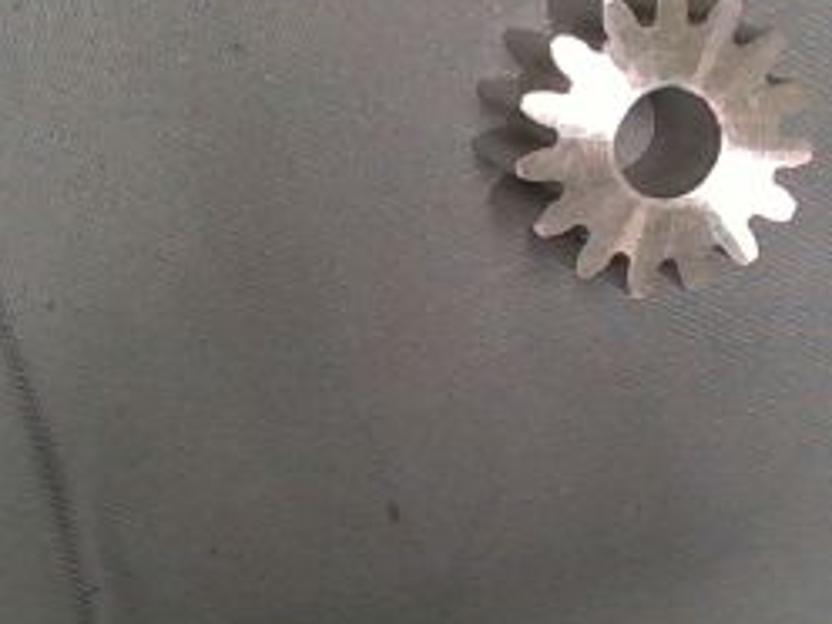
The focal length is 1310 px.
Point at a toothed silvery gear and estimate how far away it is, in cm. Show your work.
Pixel: (676, 199)
Endpoints: (626, 0), (694, 287)
Span in pixels = sqrt((694 - 626)**2 + (287 - 0)**2) = 295 px
Actual span ~ 3.8 cm
Depth = focal length * actual span / span in pixels = 1310 * 3.8 / 295 = 16.9 cm
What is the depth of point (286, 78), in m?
0.176
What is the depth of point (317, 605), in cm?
19.3
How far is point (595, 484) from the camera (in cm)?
19.9
